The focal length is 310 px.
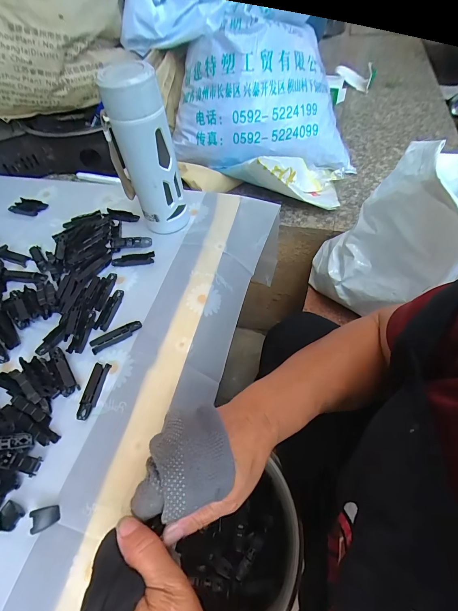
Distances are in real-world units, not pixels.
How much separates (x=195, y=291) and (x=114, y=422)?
7.31 inches

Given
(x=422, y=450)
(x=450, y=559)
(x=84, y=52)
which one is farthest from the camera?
(x=84, y=52)

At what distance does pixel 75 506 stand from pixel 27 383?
0.464 feet

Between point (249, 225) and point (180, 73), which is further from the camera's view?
point (180, 73)

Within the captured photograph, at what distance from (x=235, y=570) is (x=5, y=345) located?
1.500ft

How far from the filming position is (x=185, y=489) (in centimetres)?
21.0

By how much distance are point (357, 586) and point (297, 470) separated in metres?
0.237

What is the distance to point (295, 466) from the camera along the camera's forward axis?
429 millimetres

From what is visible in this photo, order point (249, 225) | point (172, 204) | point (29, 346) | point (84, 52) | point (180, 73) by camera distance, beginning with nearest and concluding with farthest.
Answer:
point (29, 346)
point (172, 204)
point (249, 225)
point (84, 52)
point (180, 73)

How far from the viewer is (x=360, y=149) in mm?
791

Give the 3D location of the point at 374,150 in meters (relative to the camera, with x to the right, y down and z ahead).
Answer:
(0.374, -0.397, 0.785)

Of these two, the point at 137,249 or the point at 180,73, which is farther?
the point at 180,73

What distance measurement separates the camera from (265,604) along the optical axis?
0.447 m

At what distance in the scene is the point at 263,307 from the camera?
34.09 inches

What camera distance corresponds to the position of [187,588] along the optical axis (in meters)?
0.190

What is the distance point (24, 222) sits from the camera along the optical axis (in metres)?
0.538

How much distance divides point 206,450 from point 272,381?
100 mm

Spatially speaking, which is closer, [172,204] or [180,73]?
[172,204]

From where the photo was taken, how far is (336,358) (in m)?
0.322

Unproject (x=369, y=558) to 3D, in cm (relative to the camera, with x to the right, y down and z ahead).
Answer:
(8.8, 15.9, 19.2)

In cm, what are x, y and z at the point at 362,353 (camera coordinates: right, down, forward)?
(14.0, 5.0, 32.1)

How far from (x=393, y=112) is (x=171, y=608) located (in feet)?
3.790

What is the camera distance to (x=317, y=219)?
2.075ft
